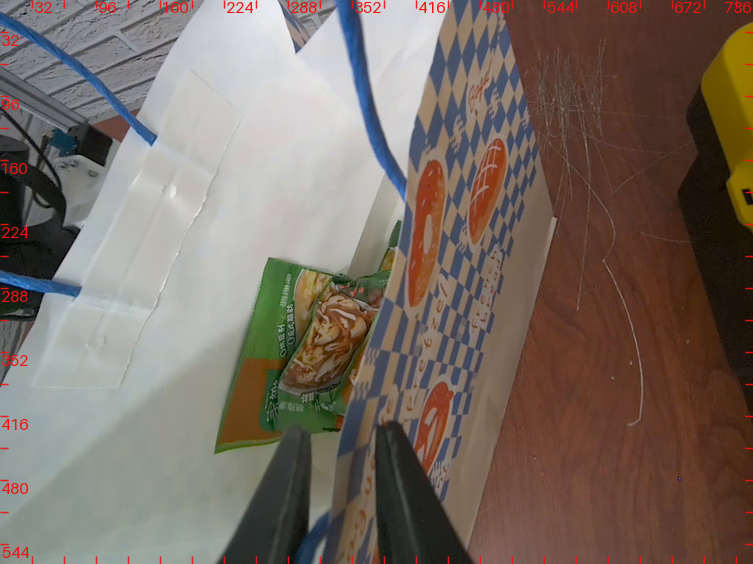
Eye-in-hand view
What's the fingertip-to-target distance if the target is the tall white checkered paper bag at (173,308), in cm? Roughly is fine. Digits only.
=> 16
